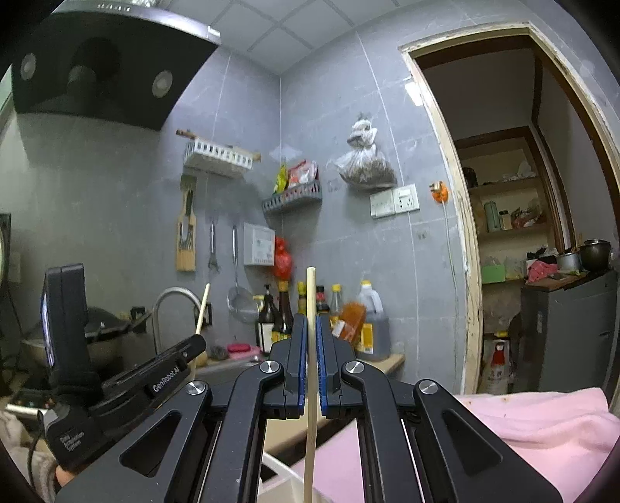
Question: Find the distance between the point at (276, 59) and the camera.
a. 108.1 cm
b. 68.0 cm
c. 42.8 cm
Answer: a

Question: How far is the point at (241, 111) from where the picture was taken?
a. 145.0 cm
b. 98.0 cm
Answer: b

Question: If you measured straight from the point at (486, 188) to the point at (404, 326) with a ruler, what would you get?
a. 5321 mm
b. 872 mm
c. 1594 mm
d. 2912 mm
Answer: c

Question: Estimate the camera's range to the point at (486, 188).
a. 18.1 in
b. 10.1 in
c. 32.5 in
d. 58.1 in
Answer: d

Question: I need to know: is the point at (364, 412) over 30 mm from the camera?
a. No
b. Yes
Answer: b

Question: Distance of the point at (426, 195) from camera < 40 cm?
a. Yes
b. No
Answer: b

